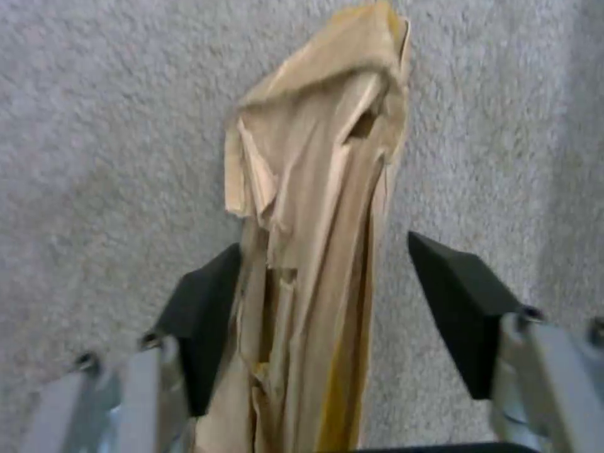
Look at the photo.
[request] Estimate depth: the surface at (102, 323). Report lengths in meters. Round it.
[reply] I'd say 0.13 m.
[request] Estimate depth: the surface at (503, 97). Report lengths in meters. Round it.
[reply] I'd say 0.17 m.
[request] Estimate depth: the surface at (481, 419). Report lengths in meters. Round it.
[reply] I'd say 0.17 m.
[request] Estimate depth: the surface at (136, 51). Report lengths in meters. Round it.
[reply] I'd say 0.14 m.
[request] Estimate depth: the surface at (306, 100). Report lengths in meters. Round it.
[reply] I'd say 0.12 m.
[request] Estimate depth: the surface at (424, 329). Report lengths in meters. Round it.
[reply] I'd say 0.16 m.
